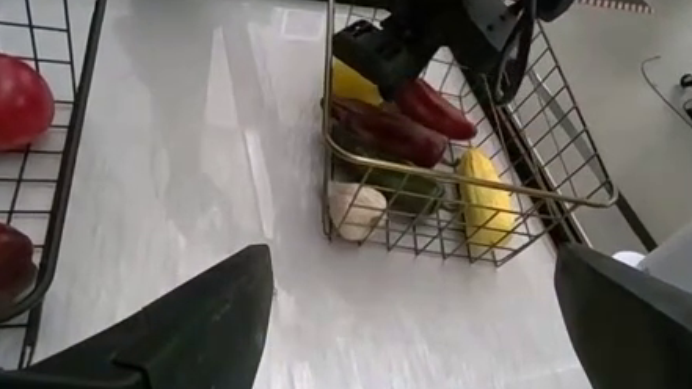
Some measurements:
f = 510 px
viewer distance to pixel (251, 265) ... 95 mm.
distance from camera to pixel (98, 369) ... 61 mm.
pixel (565, 300) camera range ... 102 mm.
closer to camera (pixel (338, 138) vs pixel (16, 163)) ... Pixel (16, 163).
pixel (411, 36) observed depth ... 418 mm.
Euclidean distance pixel (411, 36) to pixel (98, 369) ... 397 mm.
pixel (90, 265) depth estimate ... 359 mm.
